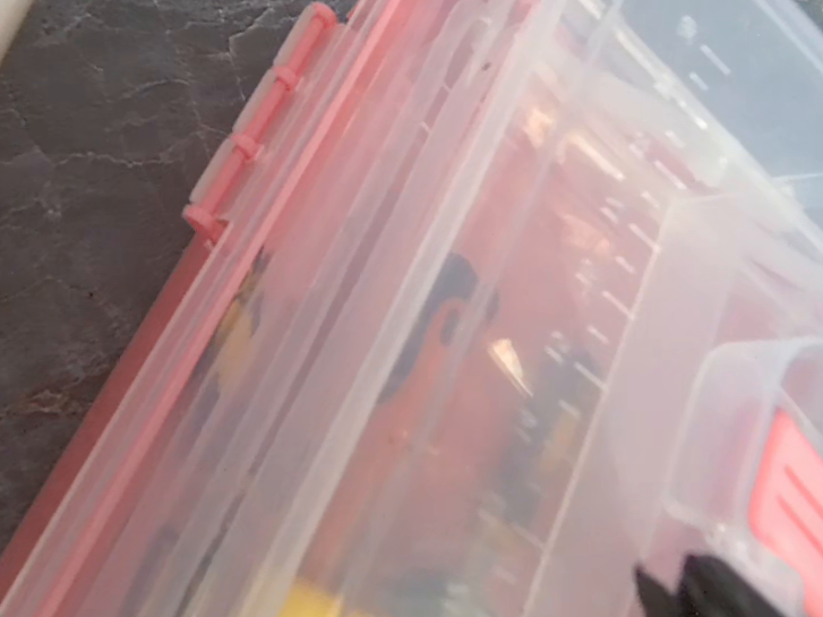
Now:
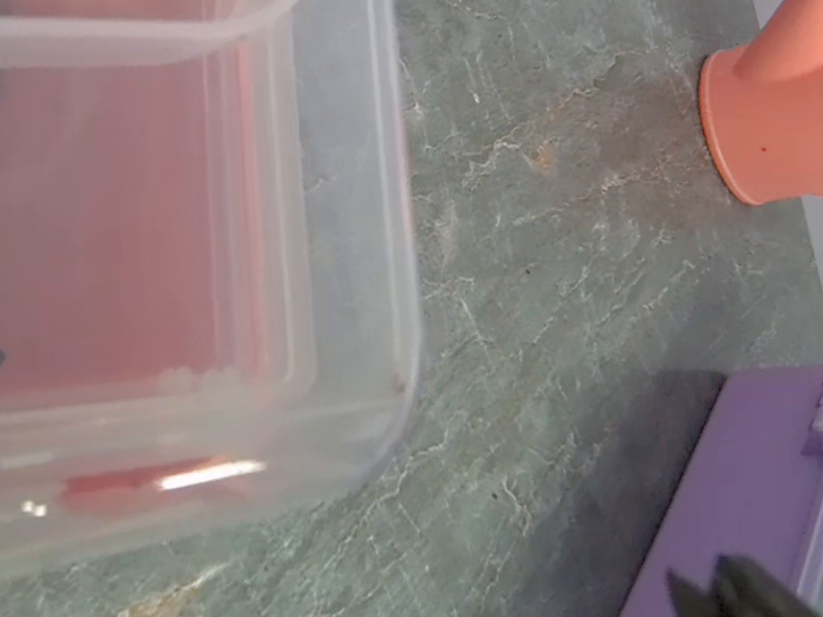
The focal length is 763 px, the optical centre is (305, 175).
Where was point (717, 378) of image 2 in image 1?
out of view
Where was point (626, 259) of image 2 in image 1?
out of view
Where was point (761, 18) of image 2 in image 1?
out of view
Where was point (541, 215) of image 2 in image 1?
out of view
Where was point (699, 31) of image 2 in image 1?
out of view
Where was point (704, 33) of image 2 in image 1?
out of view
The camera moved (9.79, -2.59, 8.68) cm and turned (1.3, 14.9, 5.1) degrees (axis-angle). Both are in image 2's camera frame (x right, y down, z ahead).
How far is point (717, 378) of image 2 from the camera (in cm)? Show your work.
Same point in image 1: out of view, so can't triangulate
Estimated depth ≈ 40.9 cm
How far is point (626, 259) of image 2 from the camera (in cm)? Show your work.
Same point in image 1: out of view, so can't triangulate
Estimated depth ≈ 37.4 cm
